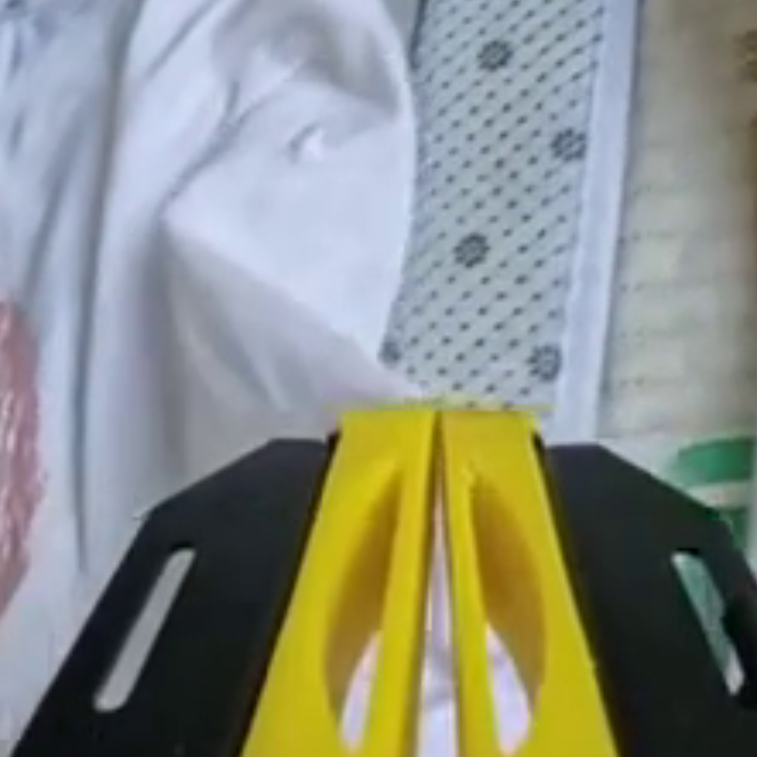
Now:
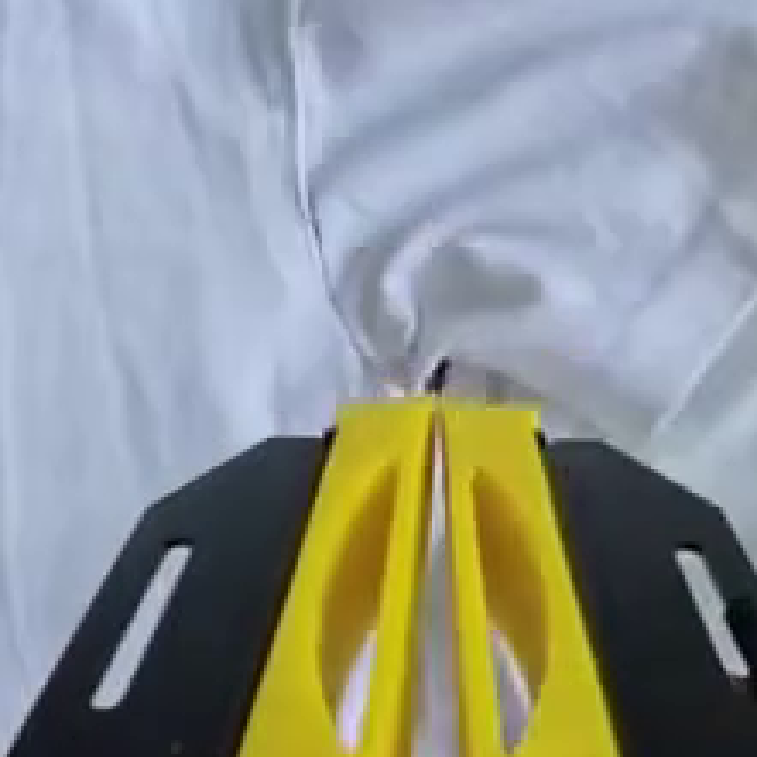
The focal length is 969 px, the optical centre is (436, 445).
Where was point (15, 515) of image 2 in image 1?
out of view
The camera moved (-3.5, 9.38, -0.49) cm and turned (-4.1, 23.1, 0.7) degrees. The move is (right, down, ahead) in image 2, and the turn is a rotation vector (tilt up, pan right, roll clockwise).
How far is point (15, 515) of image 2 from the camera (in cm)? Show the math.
Same point in image 1: out of view, so can't triangulate
Estimated depth ≈ 28.2 cm
